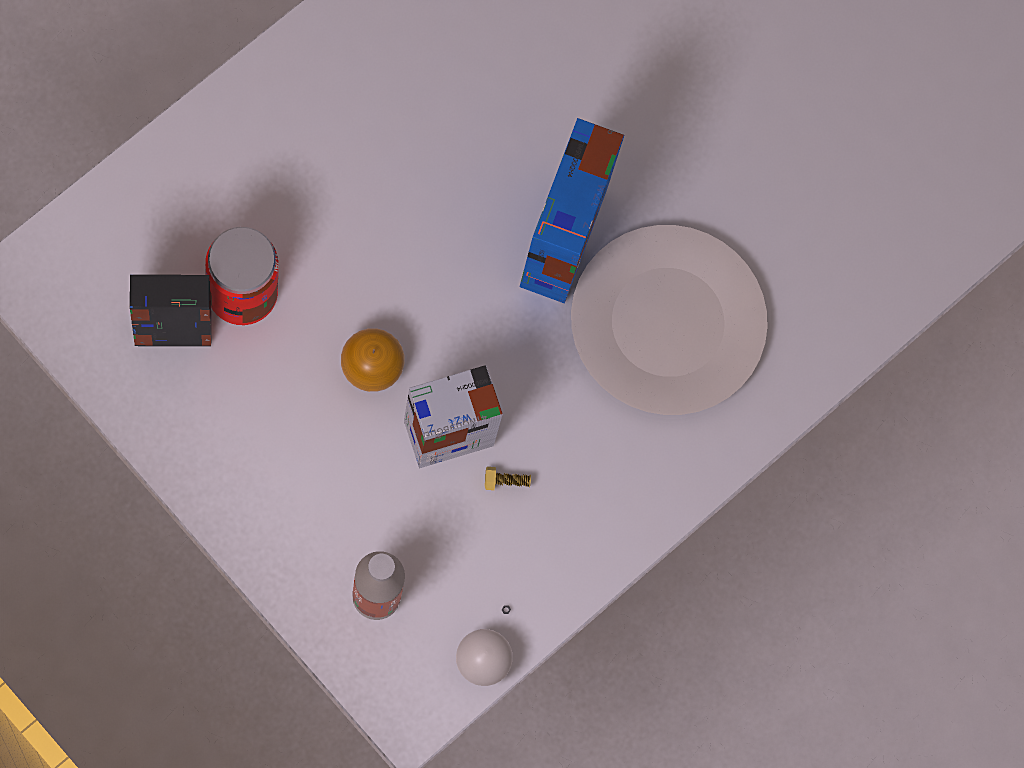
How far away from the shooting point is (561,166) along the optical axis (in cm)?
399.7

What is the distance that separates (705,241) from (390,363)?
0.43 m

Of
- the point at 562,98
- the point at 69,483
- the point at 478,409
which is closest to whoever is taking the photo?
the point at 478,409

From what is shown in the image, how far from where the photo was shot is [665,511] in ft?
13.51

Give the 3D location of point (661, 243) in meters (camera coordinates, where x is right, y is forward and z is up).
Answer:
(0.183, 4.189, 0.172)

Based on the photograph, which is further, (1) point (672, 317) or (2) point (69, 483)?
(2) point (69, 483)

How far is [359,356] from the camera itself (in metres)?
4.07

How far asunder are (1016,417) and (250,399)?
1469 mm

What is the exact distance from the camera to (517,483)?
4096mm

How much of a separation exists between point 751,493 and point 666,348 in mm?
938

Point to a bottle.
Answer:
(378,585)

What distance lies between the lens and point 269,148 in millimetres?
4197

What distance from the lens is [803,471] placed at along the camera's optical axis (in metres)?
5.08

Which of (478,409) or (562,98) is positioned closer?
(478,409)

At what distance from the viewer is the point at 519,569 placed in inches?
160.91

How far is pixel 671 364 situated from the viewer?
4.16 m

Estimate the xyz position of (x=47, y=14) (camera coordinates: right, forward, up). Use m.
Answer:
(-0.701, 5.174, 0.558)

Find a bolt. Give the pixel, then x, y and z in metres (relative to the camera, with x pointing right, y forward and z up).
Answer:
(504, 479), at (-0.009, 4.094, -0.114)

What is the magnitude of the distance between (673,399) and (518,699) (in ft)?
3.12
